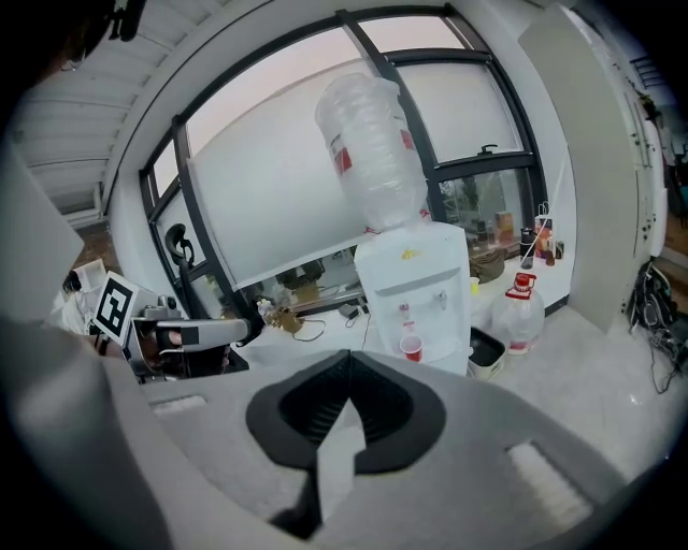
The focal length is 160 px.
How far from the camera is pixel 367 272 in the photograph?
1.392 ft

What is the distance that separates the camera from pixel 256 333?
118.1cm

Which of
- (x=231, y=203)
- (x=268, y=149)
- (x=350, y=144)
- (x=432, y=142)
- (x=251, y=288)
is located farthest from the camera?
(x=251, y=288)

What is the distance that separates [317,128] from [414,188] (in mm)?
904

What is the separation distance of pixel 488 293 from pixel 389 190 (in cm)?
83.3

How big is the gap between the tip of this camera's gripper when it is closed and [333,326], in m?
0.925

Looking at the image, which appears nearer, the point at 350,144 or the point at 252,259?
the point at 350,144

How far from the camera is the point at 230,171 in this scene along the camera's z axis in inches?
37.86

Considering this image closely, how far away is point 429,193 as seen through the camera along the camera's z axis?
840 mm

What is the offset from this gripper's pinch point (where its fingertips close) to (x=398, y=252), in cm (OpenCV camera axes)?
(13.4, -10.2, 28.8)

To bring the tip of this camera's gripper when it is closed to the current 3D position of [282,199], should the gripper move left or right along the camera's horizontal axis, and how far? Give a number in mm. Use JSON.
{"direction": "left", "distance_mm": 435}

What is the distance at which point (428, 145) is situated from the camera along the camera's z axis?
74.1 centimetres

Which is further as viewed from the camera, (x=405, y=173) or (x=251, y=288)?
(x=251, y=288)

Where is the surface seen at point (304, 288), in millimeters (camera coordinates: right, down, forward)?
(-363, 137, 1355)

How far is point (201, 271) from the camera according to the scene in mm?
1244

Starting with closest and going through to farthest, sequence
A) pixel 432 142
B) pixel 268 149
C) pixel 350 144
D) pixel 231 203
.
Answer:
pixel 350 144 < pixel 432 142 < pixel 268 149 < pixel 231 203

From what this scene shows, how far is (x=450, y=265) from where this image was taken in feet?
1.273

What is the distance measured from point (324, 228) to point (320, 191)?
237 millimetres

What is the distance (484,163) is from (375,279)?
3.610 ft

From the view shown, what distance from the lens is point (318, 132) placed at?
834 mm

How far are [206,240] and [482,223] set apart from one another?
88.00 inches

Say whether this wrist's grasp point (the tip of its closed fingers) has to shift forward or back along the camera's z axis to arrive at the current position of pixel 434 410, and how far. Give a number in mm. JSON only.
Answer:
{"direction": "back", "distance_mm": 66}

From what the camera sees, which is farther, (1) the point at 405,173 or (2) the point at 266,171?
(2) the point at 266,171

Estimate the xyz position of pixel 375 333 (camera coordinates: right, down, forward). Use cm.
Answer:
(15.4, 33.3, 84.6)

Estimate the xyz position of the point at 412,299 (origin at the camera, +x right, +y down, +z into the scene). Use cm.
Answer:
(19.8, 8.2, 47.3)

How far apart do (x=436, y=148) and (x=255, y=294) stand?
1803 mm

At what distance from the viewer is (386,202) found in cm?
40.0
